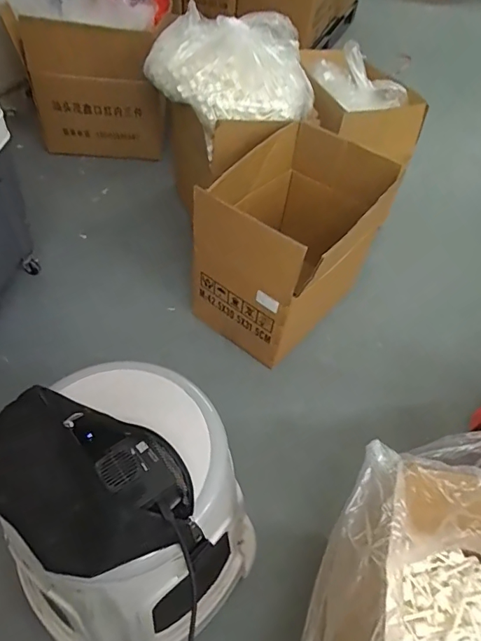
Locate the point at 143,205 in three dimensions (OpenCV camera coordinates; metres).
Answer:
(-0.388, -0.459, 1.797)

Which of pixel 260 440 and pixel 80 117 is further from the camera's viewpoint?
pixel 80 117

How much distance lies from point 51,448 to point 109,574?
15.5 centimetres

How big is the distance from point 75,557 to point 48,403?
0.608 ft

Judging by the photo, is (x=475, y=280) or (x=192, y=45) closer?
(x=192, y=45)

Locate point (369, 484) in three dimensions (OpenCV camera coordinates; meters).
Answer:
(0.177, 0.226, 0.628)

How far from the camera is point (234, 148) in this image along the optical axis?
1.25 meters

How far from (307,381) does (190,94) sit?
83.1cm

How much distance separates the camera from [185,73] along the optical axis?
1.21m

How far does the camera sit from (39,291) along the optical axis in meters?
1.41

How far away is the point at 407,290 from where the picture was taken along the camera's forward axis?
1.47 meters

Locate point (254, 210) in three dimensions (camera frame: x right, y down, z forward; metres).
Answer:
(0.041, -0.324, 1.334)

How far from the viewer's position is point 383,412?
126.2 centimetres

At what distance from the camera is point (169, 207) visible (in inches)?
69.50

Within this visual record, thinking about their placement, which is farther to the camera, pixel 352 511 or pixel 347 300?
pixel 347 300

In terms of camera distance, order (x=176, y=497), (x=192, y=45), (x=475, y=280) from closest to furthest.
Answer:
(x=176, y=497) < (x=192, y=45) < (x=475, y=280)

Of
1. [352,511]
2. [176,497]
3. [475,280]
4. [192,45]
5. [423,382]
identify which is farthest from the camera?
[475,280]

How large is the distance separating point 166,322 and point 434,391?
32.51 inches

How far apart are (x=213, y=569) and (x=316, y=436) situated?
54.9 centimetres

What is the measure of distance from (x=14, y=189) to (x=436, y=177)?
5.122 feet

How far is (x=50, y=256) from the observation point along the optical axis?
66.97 inches

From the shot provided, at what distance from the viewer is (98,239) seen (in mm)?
1735

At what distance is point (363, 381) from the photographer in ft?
4.16
